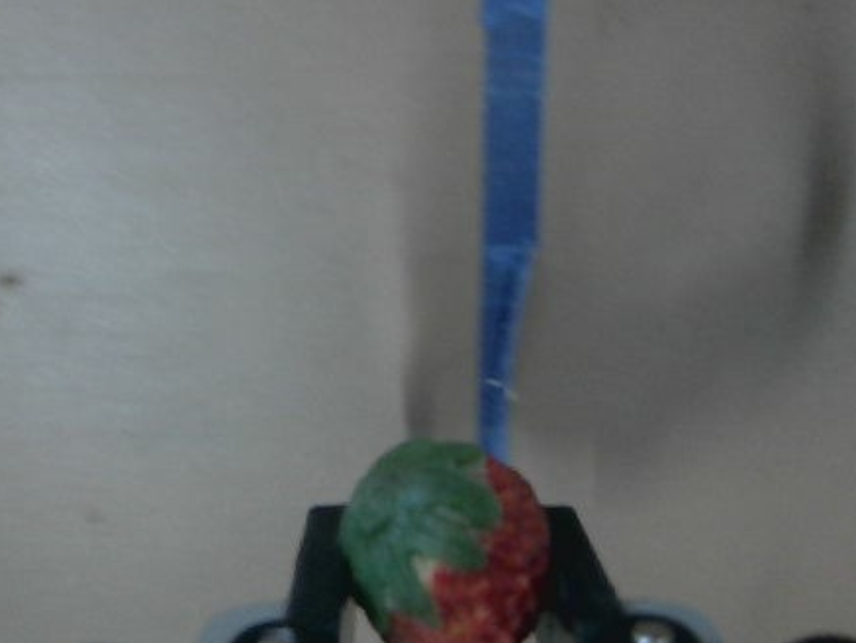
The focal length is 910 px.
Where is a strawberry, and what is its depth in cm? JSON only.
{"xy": [443, 538], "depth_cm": 12.3}
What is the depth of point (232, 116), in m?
0.157
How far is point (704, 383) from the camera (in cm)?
16.7
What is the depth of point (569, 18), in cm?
14.8
